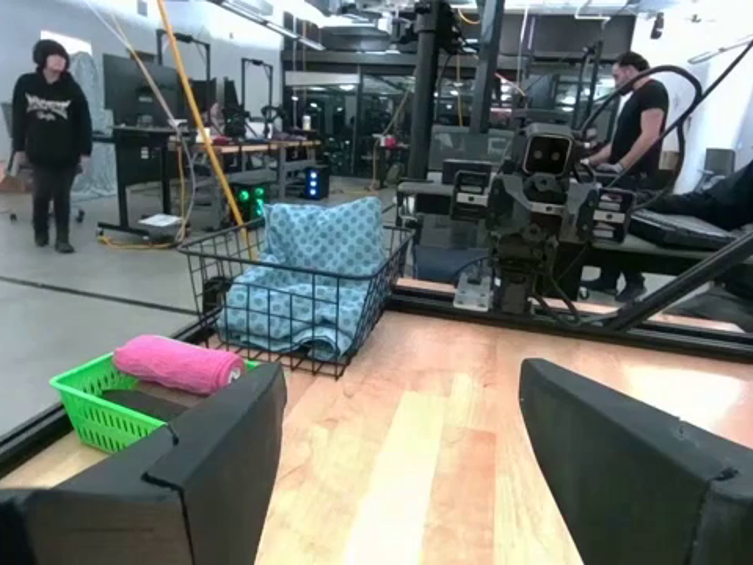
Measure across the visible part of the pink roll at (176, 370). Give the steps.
True span ~ 3.9 cm
Opposite edges: (173, 387), (183, 342)
Span in the image = sqrt((183 - 173)**2 + (387 - 342)**2) = 46 px
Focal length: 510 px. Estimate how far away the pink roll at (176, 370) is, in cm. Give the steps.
Distance from the camera = focal length * true span / span in the image = 510 * 3.9 / 46 = 43.2 cm
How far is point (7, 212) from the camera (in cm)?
495.1
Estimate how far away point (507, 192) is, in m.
0.521
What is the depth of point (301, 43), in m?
4.979
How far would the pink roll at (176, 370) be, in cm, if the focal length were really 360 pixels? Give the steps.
Distance from the camera = focal length * true span / span in the image = 360 * 3.9 / 46 = 30.5 cm
